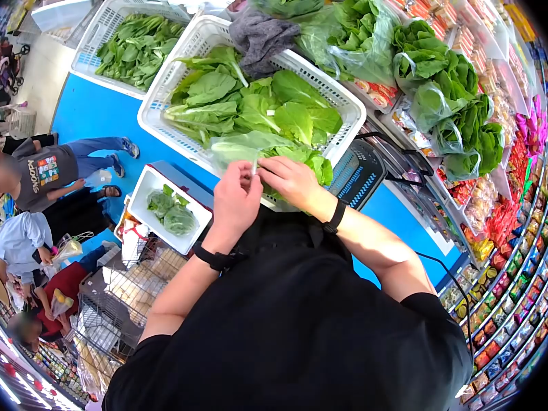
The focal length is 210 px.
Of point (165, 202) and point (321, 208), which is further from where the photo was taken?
point (165, 202)

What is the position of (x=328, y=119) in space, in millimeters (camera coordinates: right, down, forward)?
(193, -296, 672)

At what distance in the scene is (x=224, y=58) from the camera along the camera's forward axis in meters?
0.595

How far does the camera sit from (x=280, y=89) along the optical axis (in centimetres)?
64.3

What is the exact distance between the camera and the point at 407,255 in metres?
0.358

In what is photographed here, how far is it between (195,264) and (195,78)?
0.606 metres

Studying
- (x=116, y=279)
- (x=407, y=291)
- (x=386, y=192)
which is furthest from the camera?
(x=386, y=192)

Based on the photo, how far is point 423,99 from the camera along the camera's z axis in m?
0.407

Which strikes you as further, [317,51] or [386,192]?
[386,192]

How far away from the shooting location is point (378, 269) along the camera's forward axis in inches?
15.32

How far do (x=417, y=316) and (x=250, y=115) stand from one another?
0.674 m

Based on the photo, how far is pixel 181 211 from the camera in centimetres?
140.9

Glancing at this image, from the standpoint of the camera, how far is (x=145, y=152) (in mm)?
1422

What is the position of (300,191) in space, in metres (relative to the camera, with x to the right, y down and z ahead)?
(0.052, -0.028, 0.415)

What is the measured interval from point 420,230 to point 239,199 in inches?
85.85

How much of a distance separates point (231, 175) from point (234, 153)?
122 mm

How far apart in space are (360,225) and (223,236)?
0.912 feet

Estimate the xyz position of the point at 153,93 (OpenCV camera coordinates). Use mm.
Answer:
(-375, -351, 514)

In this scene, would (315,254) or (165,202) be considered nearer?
(315,254)

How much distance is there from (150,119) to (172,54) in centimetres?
23.4

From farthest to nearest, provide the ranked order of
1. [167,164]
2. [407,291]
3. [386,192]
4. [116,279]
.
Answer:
[386,192] > [167,164] > [116,279] > [407,291]

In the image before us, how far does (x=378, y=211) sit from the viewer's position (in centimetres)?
182.6

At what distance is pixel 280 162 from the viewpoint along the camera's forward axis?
1.397ft
